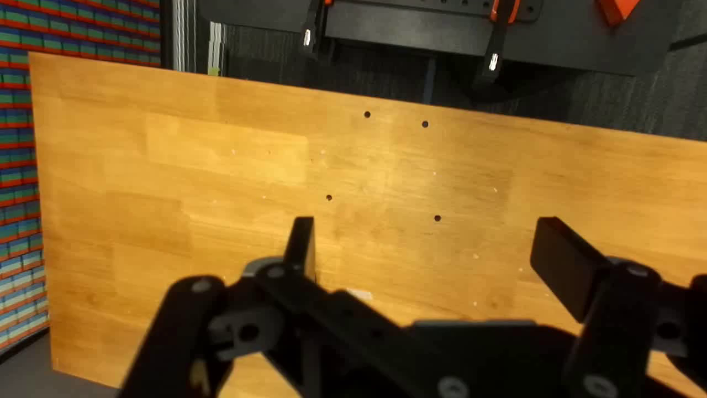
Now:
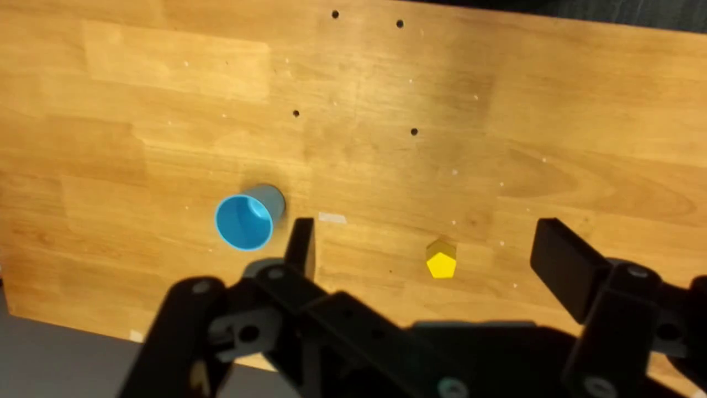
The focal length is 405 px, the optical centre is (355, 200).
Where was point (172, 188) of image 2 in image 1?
[212, 259]
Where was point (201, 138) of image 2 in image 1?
[242, 215]
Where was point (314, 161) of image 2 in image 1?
[344, 241]
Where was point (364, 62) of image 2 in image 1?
[392, 155]
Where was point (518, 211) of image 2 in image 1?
[537, 296]
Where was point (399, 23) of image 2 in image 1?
[424, 124]
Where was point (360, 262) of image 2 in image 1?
hidden
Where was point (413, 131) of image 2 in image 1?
[436, 218]
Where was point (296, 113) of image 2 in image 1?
[329, 197]
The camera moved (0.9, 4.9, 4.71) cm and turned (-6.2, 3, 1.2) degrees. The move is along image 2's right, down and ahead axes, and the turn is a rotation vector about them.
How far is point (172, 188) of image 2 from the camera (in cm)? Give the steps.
In image 1: (212, 259)
Lens distortion: small
With the camera's turn undone = (212, 259) rotated by (6.2, -3, -1.2) degrees = (190, 219)
Parallax in y = 219 - 188 = 31 px
Pixels from centre = 219 - 200 = 19 px
Depth = (focal length * move down - pixels from centre * move ahead) / parallax = (405 * 4.9 - 19 * 4.71) / 31 = (1984.5 - 89.49) / 31 = 1895.01 / 31 = 61.1 cm
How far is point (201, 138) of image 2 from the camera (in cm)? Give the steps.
In image 1: (242, 215)
Lens distortion: small
With the camera's turn undone = (242, 215) rotated by (6.2, -3, -1.2) degrees = (218, 174)
Parallax in y = 174 - 138 = 36 px
Pixels from centre = 174 - 200 = -26 px
Depth = (focal length * move down - pixels from centre * move ahead) / parallax = (405 * 4.9 - (-26) * 4.71) / 36 = (1984.5 - (-122.46)) / 36 = 2106.96 / 36 = 58.5 cm
